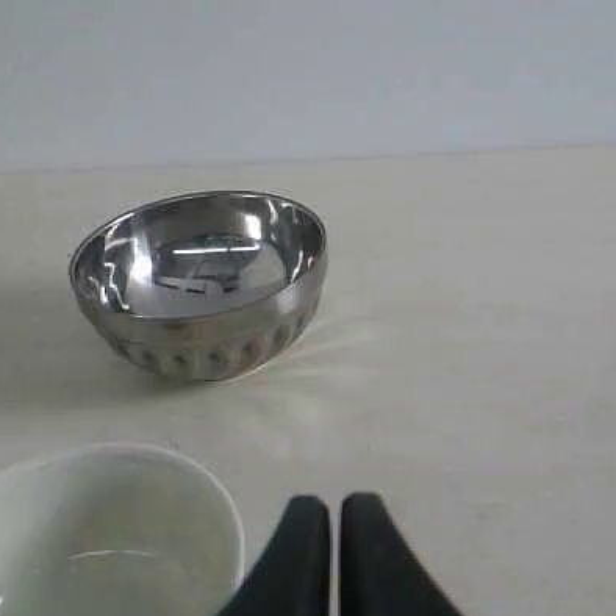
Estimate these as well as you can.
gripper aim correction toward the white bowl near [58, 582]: 11.1 cm left, 12.8 cm down.
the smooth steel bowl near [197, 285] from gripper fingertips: 33.6 cm.
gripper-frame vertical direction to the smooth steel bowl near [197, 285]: Down.
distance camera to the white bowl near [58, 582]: 31.4 cm.
